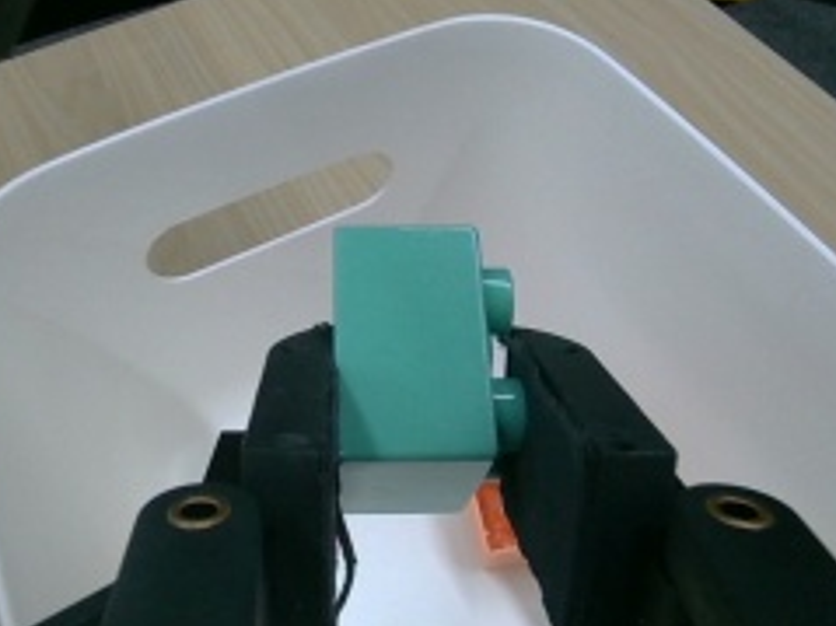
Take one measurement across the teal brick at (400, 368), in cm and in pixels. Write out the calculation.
Real size ≈ 2.0 cm
Edges: (337, 368), (494, 368)
Size in pixels = 494 - 337 = 157 px
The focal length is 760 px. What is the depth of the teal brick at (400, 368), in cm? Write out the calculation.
Distance from the camera = focal length · real size / size in pixels = 760 · 2.0 / 157 = 9.7 cm
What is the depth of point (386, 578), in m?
0.275
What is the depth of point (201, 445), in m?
0.299
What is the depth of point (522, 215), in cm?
25.8
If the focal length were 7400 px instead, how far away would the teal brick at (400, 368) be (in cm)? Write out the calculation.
Distance from the camera = focal length · real size / size in pixels = 7400 · 2.0 / 157 = 94.3 cm
